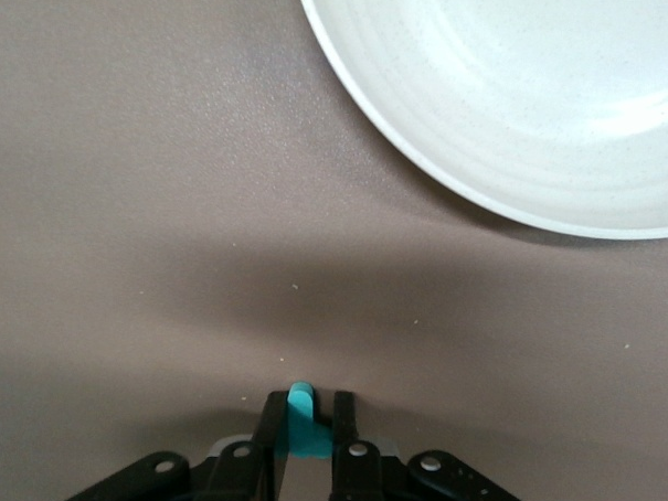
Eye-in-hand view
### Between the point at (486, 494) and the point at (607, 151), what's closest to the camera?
The point at (486, 494)

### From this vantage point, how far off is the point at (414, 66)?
13.5 centimetres

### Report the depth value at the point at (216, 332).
15.3 centimetres

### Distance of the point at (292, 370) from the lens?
15.4 centimetres

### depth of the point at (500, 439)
15.7 centimetres

